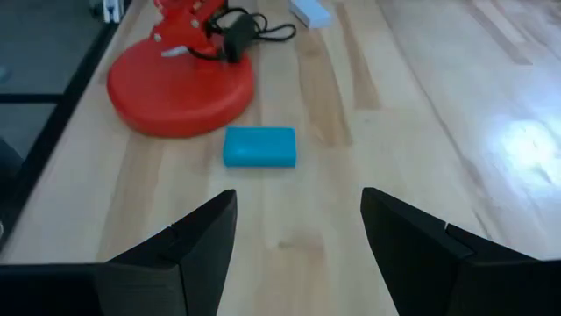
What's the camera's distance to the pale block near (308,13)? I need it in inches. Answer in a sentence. Seen from the camera, the pale block near (308,13) lies at a depth of 15.2 in.
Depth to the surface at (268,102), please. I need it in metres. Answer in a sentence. Along the camera's viewing axis, the surface at (268,102) is 0.303 m out.
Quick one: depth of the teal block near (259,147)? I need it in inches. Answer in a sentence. In this image, the depth of the teal block near (259,147) is roughly 9.8 in.
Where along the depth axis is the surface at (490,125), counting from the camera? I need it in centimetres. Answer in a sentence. From the lens, the surface at (490,125) is about 29.8 cm away.
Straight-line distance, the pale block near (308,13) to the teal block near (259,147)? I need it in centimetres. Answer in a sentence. The straight-line distance between the pale block near (308,13) and the teal block near (259,147) is 23.8 cm.
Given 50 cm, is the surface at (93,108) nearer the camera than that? Yes.
